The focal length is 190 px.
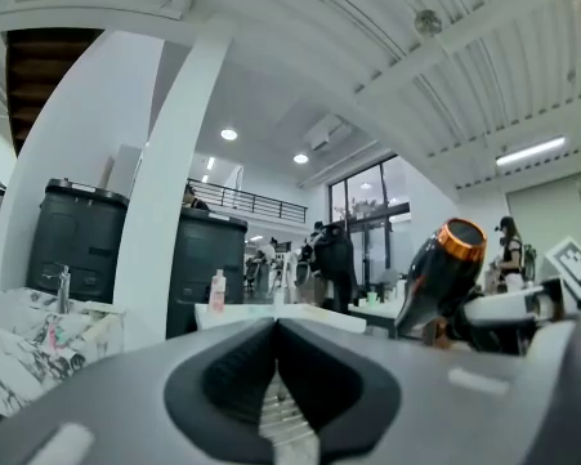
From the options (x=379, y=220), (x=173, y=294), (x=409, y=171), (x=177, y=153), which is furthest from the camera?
(x=379, y=220)

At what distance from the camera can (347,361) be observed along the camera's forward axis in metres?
0.063

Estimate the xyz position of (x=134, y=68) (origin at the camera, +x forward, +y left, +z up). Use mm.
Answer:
(1401, 1778, 1910)

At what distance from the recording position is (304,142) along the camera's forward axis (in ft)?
19.965

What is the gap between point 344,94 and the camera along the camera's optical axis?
5.682 ft

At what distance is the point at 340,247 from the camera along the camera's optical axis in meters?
1.692

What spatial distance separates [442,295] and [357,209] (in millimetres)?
7028

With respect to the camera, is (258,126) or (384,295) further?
(258,126)

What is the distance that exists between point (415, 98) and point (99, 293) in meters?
3.354

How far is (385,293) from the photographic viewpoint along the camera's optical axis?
1.601 meters

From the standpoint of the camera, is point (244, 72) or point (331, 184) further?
point (331, 184)

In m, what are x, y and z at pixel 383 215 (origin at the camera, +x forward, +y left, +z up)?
(5.939, -2.956, 0.512)

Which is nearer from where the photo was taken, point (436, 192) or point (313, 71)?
point (313, 71)

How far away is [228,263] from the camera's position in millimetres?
1195

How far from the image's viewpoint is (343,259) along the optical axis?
1684 millimetres

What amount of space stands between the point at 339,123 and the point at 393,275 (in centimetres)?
489.9

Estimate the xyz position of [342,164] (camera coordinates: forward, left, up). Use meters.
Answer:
(6.680, -1.877, 2.434)

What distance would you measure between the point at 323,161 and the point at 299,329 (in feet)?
24.777

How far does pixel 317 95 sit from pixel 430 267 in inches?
81.16

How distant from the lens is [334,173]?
7.237m

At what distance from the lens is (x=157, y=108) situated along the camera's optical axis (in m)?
2.953

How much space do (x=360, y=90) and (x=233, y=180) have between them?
17.618 feet

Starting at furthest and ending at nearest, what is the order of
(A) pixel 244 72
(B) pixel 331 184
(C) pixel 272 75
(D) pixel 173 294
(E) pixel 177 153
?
(B) pixel 331 184 → (A) pixel 244 72 → (C) pixel 272 75 → (D) pixel 173 294 → (E) pixel 177 153
